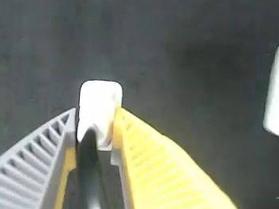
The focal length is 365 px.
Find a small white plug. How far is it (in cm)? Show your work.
Location: (99, 99)
Edges: (78, 112), (114, 116)
Size in the image = sqrt((114 - 78)^2 + (116 - 112)^2) = 36 px
Actual size ≈ 1.3 cm
Depth = focal length * actual size / size in the image = 365 * 1.3 / 36 = 13.2 cm
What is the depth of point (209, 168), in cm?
20.3
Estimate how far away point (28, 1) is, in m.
0.220
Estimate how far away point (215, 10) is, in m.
0.206
